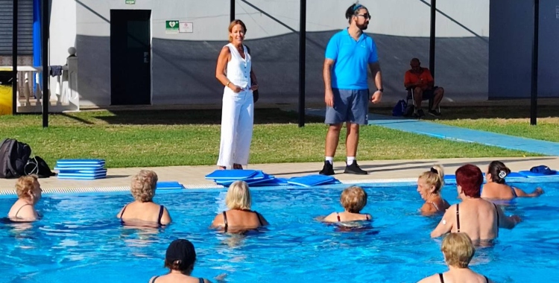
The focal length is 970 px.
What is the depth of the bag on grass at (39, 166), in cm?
1082.8
